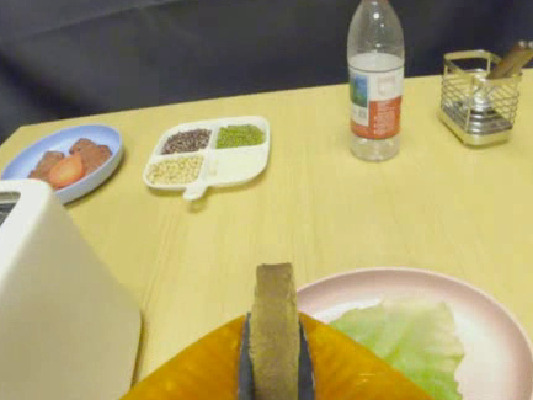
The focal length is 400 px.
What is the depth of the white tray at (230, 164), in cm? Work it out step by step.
True span ≈ 16.7 cm
Opposite edges: (144, 167), (269, 151)
Span in pixels = √((269 − 144)² + (167 − 151)²) = 126 px
Depth = focal length × true span / span in pixels = 400 × 16.7 / 126 = 53.0 cm
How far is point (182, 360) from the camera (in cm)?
10.2
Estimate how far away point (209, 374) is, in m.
0.09
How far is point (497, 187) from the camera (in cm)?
40.1
